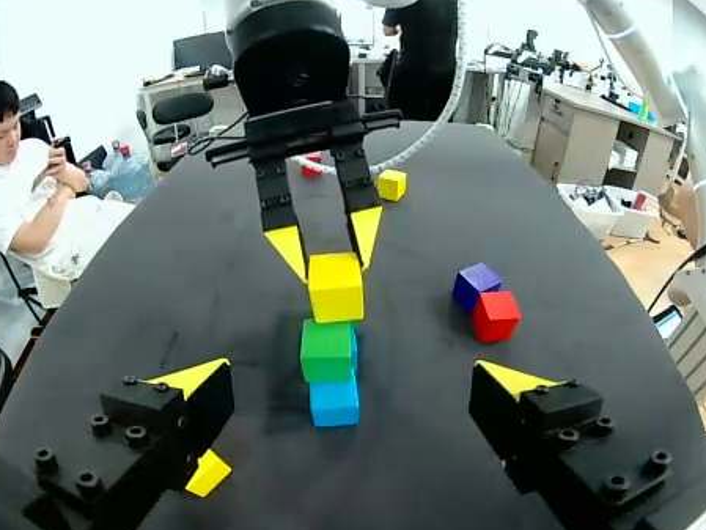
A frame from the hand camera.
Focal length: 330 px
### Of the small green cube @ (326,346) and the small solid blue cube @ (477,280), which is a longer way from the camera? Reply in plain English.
Given the small green cube @ (326,346) and the small solid blue cube @ (477,280), the farther one from the lens is the small solid blue cube.

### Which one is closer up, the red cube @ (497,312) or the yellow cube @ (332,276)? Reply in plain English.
Of the red cube @ (497,312) and the yellow cube @ (332,276), the one in front from the camera's view is the yellow cube.

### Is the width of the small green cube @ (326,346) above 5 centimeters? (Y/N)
N

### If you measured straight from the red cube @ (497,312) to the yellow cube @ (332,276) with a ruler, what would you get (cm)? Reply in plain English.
Taking depth into account, the red cube @ (497,312) and the yellow cube @ (332,276) are 14.4 centimeters apart.

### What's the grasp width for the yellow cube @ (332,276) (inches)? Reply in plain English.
A gripper closing on the yellow cube @ (332,276) needs an opening of about 1.2 inches.

